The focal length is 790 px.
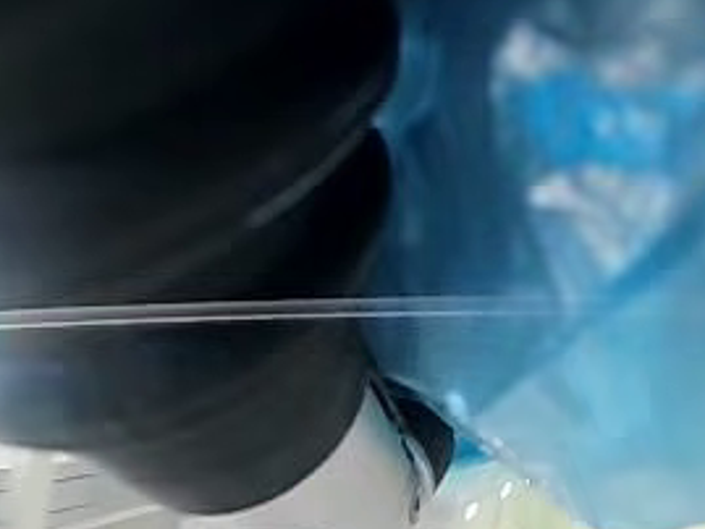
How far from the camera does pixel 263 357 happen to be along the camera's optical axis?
86 millimetres

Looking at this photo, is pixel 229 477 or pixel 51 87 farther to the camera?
pixel 229 477

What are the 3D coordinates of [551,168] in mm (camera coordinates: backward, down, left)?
(-72, -9, -18)

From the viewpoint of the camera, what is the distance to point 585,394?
0.08m

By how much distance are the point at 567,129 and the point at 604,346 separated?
0.070 feet

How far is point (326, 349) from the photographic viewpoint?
0.288 ft

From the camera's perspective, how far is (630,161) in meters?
0.07

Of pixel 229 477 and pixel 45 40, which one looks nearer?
pixel 45 40

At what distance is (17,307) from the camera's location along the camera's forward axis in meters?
0.08

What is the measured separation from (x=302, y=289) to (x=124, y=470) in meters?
0.04

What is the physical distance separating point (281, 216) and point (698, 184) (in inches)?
1.50

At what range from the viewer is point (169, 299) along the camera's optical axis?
80 millimetres

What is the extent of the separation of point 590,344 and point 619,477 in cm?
1.8

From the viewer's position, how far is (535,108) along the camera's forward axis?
0.235 feet

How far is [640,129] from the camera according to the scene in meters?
0.07

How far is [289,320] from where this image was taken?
0.277 ft

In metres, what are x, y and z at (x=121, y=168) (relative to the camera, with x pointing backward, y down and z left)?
(-0.071, -0.008, 0.019)

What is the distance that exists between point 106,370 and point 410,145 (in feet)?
0.13

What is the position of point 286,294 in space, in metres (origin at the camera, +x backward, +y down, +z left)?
(-0.083, 0.003, 0.007)

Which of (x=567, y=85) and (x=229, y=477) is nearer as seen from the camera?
(x=567, y=85)
